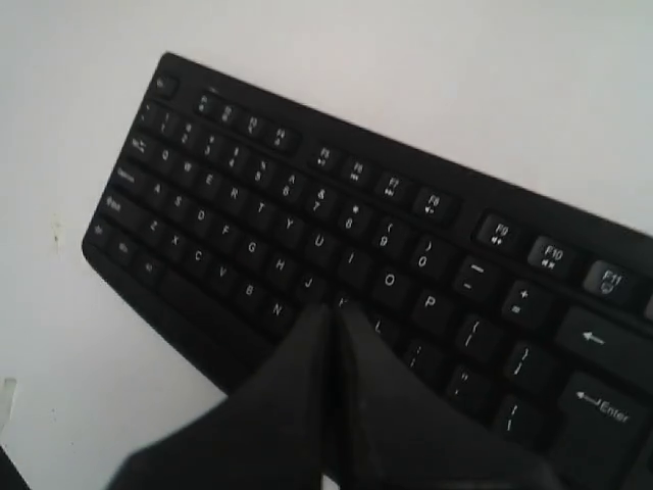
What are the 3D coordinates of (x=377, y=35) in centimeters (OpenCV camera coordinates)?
(2.6, -9.9, 26.3)

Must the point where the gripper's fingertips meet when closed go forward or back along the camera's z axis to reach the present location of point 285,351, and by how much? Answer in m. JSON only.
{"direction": "back", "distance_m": 0.029}

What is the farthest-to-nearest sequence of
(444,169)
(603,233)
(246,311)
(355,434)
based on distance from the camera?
(246,311), (444,169), (603,233), (355,434)

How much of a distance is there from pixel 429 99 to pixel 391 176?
5.2 centimetres

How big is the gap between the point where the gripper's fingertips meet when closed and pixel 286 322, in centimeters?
11.0

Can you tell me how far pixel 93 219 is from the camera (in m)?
0.31

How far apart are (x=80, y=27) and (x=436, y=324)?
1.150 feet

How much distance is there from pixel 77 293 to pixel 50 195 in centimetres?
8.0

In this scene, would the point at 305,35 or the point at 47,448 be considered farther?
the point at 47,448

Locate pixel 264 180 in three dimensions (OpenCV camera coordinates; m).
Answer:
(-0.030, -0.022, 0.247)

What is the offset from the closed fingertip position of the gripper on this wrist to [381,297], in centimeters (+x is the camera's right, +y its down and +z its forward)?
(2.1, -0.4, 8.7)

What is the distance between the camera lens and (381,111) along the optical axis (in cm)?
24.8

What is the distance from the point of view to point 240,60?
0.988 ft

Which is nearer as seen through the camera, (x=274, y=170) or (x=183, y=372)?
(x=274, y=170)

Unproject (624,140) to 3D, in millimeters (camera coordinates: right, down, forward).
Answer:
(119, -34, 202)

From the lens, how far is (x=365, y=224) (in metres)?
0.22

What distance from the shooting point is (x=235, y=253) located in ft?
0.82

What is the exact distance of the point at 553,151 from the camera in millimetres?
213

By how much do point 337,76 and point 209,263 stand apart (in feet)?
0.39

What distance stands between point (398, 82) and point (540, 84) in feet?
0.21

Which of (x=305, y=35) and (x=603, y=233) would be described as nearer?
(x=603, y=233)

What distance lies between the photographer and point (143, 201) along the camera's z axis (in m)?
0.29

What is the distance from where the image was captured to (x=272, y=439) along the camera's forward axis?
60 mm

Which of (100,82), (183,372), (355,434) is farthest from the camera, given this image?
(100,82)

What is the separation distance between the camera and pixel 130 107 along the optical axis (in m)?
0.34

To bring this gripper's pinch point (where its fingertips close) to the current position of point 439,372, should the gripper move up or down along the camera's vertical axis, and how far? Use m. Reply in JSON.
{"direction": "down", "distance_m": 0.022}

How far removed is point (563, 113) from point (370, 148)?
8.2 centimetres
